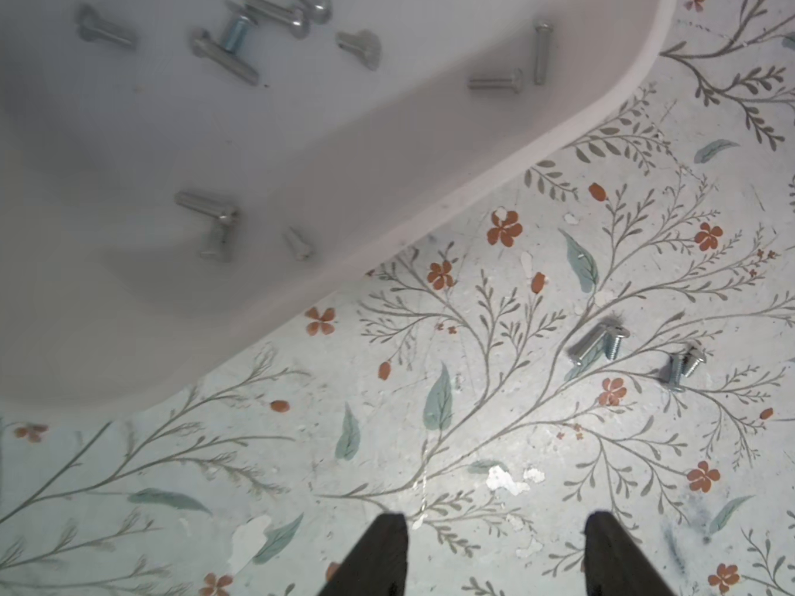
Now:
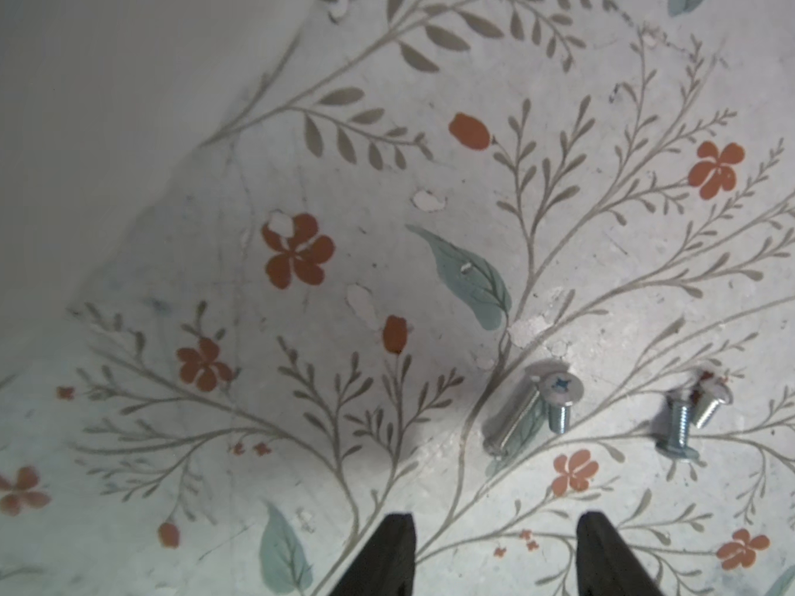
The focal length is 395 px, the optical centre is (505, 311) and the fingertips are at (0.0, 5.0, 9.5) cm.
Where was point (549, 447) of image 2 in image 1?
[601, 371]
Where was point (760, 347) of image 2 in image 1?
[723, 339]
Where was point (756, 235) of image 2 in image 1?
[725, 275]
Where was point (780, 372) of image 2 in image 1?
[733, 358]
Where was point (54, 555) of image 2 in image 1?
[320, 366]
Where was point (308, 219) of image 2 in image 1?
[514, 214]
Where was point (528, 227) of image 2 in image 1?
[614, 243]
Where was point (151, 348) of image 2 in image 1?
[419, 258]
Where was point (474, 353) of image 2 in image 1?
[574, 303]
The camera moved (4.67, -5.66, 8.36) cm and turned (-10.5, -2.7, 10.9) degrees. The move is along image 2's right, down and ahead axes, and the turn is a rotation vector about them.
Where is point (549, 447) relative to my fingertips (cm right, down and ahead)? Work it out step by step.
Match in image 1: (601, 371)
Lens distortion: small
With the camera's turn undone = (601, 371) rotated by (10.5, 2.7, -10.9) degrees = (623, 278)
Parallax in y = 278 - 447 = -169 px
Pixels from centre = 278 - 311 = -33 px
Depth = (focal length × move down - pixels from centre × move ahead) / parallax = (395 × (-5.66) - (-33) × 8.36) / (-169) = (-2235.7 - (-275.88)) / (-169) = -1959.82 / (-169) = 11.6 cm
Right of the camera ≈ 1.3 cm
Down from the camera ≈ 3.8 cm
From the fingertips = (right, down, depth) - fingertips = (1.3, 3.8, 11.6) - (0.0, 5.0, 9.5) = (1.3, -1.2, 2.1) cm
Between the fingers? no
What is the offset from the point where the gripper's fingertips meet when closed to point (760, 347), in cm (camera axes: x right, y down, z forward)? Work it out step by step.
Match in image 1: (723, 339)
Lens distortion: small
With the camera's turn undone = (723, 339) rotated by (10.5, 2.7, -10.9) degrees = (746, 221)
Parallax in y = 221 - 347 = -126 px
Pixels from centre = 221 - 311 = -90 px
Depth = (focal length × move down - pixels from centre × move ahead) / parallax = (395 × (-5.66) - (-90) × 8.36) / (-126) = (-2235.7 - (-752.4)) / (-126) = -1483.3 / (-126) = 11.8 cm
Right of the camera = (x - centre x) × depth / focal length = (760 - 505) × 11.8 / 395 = 7.6 cm
Down from the camera = (y - centre y) × depth / focal length = (347 - 311) × 11.8 / 395 = 1.1 cm
From the fingertips = (right, down, depth) - fingertips = (7.6, 1.1, 11.8) - (0.0, 5.0, 9.5) = (7.6, -3.9, 2.3) cm
Between the fingers? no
